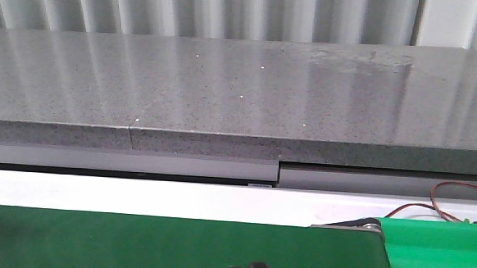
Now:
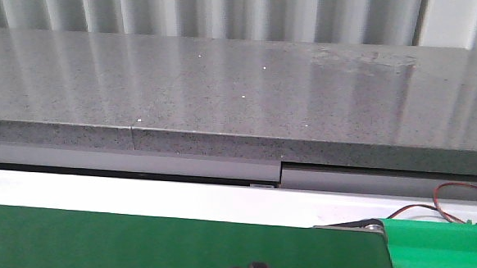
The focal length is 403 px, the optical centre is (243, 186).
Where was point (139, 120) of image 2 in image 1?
[137, 120]
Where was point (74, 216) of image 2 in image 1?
[72, 216]
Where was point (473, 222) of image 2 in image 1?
[470, 221]
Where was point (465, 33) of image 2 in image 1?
[462, 33]
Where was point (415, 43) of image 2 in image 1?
[413, 43]
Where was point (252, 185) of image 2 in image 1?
[250, 185]
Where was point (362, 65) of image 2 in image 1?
[360, 64]
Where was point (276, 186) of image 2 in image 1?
[274, 185]
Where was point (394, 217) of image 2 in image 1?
[392, 216]
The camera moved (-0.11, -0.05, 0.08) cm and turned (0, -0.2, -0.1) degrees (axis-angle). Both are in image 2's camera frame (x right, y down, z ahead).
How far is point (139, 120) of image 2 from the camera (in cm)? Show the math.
In image 1: (137, 120)
Lens distortion: small
Without the rotation = (137, 120) rotated by (0, 0.2, 0.1) degrees = (139, 120)
Parallax in x = 139 − 139 = 0 px, too small to triangulate
Depth ≈ 62.4 cm
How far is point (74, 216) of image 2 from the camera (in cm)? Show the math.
In image 1: (72, 216)
Lens distortion: small
Without the rotation = (72, 216) rotated by (0, 0.2, 0.1) degrees = (74, 216)
Parallax in x = 74 − 74 = 0 px, too small to triangulate
Depth ≈ 45.6 cm
